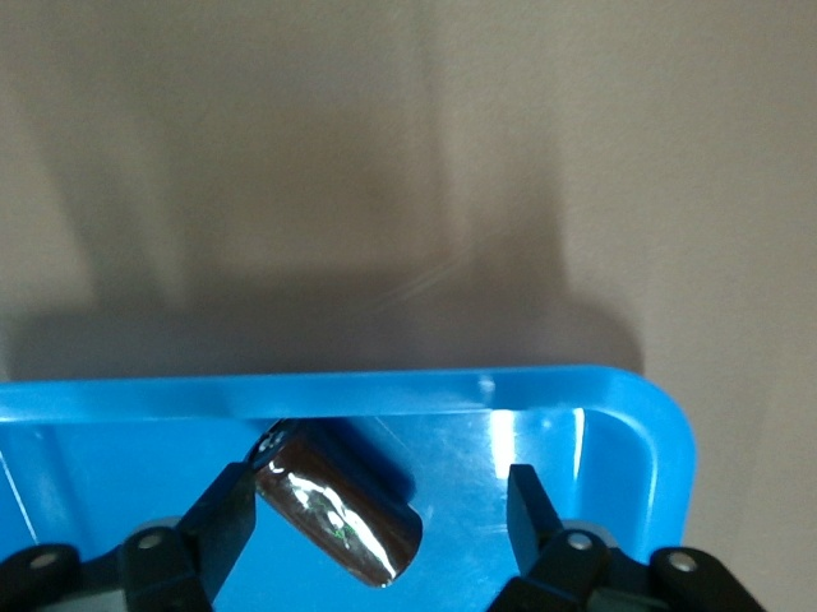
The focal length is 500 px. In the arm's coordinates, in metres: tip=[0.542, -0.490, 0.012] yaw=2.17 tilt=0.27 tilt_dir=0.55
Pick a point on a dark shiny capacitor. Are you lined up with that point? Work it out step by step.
Dark shiny capacitor: pixel (338, 517)
Spot straight below the gripper: (381, 498)
Gap right in the image: about -0.013 m
Gap up in the image: about -0.002 m
Image right, in the arm's axes = (cos(yaw), sin(yaw)) = (cos(2.17), sin(2.17)) = (-0.564, 0.826)
Image up, in the arm's axes = (-sin(yaw), cos(yaw)) = (-0.826, -0.564)
Move = gap right * image right + gap up * image up = -0.013 * (-0.564, 0.826) + (-0.002) * (-0.826, -0.564) = (0.009, -0.010) m
Goal = tip + move = (0.542, -0.490) + (0.009, -0.010) = (0.551, -0.500) m
Distance to move = sqrt(0.009^2 + (-0.010)^2) = 0.013 m
Lined up (within 0.02 m)? 0.013 < 0.02, so yes
